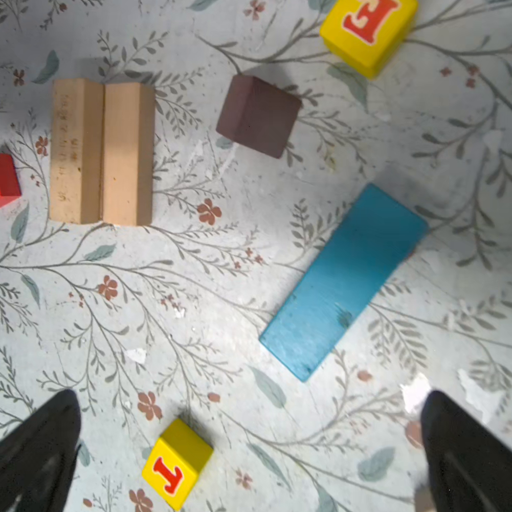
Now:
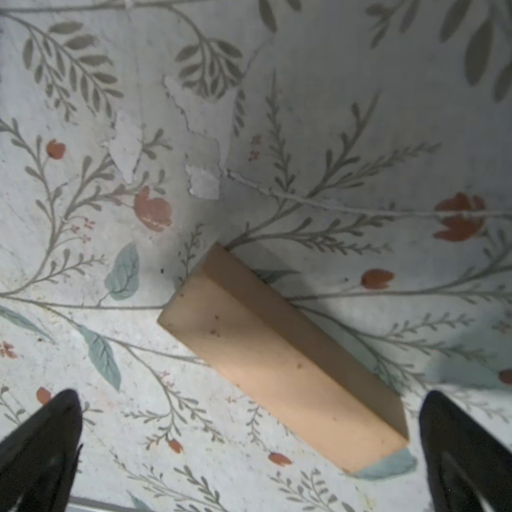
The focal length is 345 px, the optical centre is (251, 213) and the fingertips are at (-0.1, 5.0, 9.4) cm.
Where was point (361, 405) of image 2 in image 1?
out of view
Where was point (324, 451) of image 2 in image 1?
out of view
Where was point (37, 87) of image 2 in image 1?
[369, 341]
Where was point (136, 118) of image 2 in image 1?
[430, 381]
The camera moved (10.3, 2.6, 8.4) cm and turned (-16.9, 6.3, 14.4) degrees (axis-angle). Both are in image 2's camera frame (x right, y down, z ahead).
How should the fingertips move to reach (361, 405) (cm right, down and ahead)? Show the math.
Match in image 1: out of view, so can't triangulate
Depth by eye ≈ 9.4 cm
Right of the camera ≈ 3.0 cm
Down from the camera ≈ 4.9 cm
From the fingertips = (right, down, depth) - fingertips = (3.0, 4.9, 9.4) - (-0.1, 5.0, 9.4) = (3.1, -0.1, 0.0) cm
Between the fingers? maybe
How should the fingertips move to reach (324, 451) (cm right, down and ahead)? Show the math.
Match in image 1: out of view, so can't triangulate
Depth by eye ≈ 10.5 cm
Right of the camera ≈ 2.2 cm
Down from the camera ≈ 6.8 cm
From the fingertips = (right, down, depth) - fingertips = (2.2, 6.8, 10.5) - (-0.1, 5.0, 9.4) = (2.3, 1.8, 1.1) cm
Between the fingers? no
